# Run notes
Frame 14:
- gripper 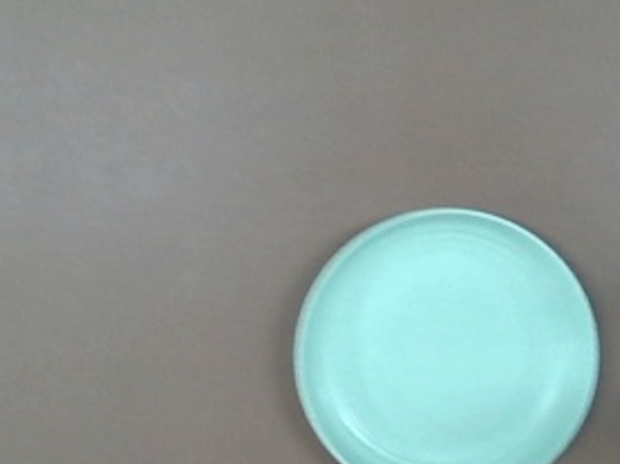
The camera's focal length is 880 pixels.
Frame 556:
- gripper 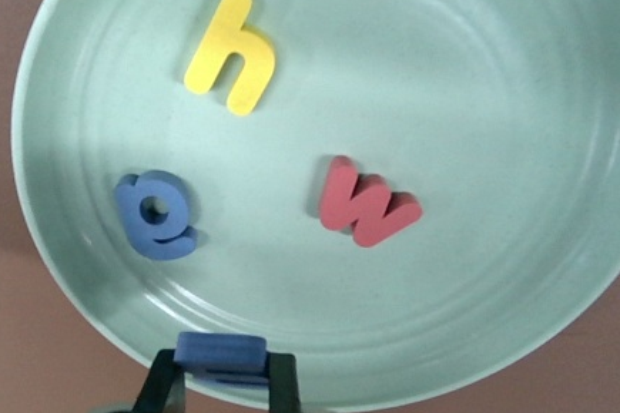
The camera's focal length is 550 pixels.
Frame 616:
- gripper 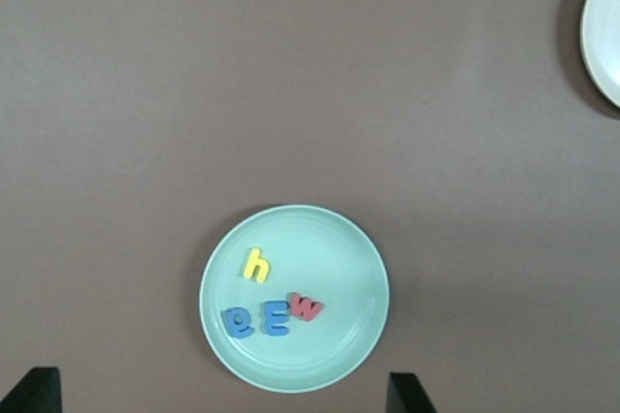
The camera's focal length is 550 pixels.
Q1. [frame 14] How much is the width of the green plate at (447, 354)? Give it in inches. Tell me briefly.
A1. From the image, the width of the green plate at (447, 354) is estimated at 7.9 in.

